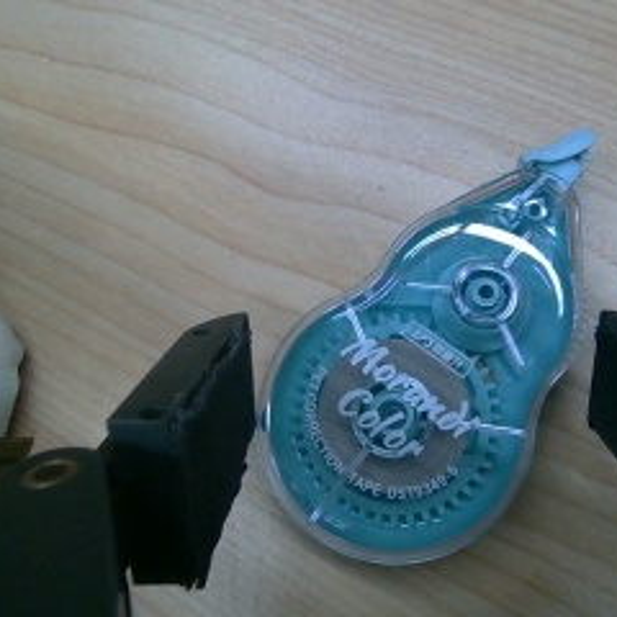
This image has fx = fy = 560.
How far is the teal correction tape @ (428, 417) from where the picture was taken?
10.1 cm
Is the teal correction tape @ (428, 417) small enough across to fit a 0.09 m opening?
yes
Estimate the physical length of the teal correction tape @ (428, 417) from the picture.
7.4 cm
